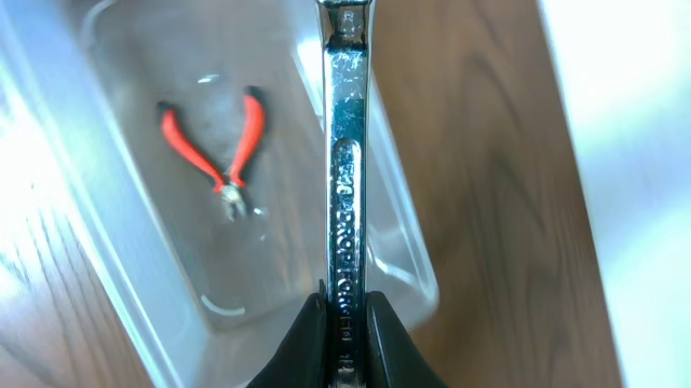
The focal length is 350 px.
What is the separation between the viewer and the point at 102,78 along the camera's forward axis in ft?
0.892

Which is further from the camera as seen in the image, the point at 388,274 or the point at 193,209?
the point at 388,274

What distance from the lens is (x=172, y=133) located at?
0.939ft

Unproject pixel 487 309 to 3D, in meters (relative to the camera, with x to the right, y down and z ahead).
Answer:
(0.159, 0.129, 0.382)

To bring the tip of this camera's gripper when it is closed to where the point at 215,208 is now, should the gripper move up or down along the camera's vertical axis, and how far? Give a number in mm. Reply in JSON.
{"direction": "up", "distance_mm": 21}

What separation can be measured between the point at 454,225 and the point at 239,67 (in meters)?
0.258

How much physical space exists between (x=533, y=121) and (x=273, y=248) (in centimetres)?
31.0

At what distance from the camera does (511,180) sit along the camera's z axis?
382 mm

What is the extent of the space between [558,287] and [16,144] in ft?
1.770

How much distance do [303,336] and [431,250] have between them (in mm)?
308

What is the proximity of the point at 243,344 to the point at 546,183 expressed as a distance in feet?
1.188

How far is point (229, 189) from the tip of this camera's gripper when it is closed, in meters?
0.231

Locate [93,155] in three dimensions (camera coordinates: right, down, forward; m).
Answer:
(-0.196, -0.029, 0.273)

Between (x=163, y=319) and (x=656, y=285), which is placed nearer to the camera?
(x=163, y=319)

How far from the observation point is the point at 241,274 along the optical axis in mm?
309

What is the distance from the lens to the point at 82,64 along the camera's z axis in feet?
0.880

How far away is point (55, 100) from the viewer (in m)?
0.265

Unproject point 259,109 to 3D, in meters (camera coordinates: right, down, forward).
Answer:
(-0.072, -0.073, 0.305)

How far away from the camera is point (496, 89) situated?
0.371 meters

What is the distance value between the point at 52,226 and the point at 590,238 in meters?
0.543

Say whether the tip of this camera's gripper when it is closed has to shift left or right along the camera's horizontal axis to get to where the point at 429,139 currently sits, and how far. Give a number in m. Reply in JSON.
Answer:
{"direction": "right", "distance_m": 0.088}

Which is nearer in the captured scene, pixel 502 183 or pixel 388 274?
pixel 388 274

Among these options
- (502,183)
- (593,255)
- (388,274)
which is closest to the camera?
(388,274)

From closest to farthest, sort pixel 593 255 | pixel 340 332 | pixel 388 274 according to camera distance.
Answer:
1. pixel 340 332
2. pixel 388 274
3. pixel 593 255

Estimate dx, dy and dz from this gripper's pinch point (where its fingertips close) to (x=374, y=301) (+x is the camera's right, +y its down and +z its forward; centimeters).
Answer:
(0.8, -0.8, -0.9)

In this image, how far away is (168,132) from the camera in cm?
28.6

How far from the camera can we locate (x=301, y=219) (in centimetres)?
32.0
